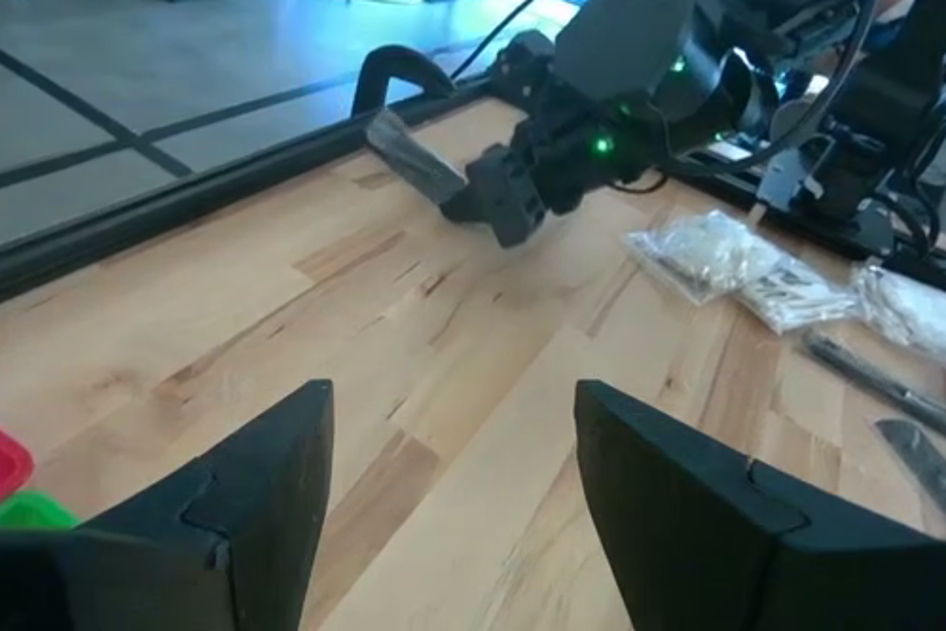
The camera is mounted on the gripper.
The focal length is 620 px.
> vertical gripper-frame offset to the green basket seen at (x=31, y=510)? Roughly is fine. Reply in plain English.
Shift 7 centimetres down to line up.
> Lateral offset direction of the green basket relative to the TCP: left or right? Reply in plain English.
The answer is left.
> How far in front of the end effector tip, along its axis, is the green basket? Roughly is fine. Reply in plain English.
Approx. 5 centimetres.
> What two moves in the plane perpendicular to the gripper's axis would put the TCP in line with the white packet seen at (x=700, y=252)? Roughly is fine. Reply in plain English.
The gripper should go 21 centimetres right and 7 centimetres down.
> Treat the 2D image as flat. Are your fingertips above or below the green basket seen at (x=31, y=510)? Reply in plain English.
The fingertips appear above the green basket seen at (x=31, y=510) in the 2D image.
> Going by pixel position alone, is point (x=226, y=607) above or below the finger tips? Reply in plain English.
Point (x=226, y=607) appears below the finger tips in the picture.
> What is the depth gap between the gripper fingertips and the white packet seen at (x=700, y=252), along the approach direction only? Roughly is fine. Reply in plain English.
36 centimetres or so.
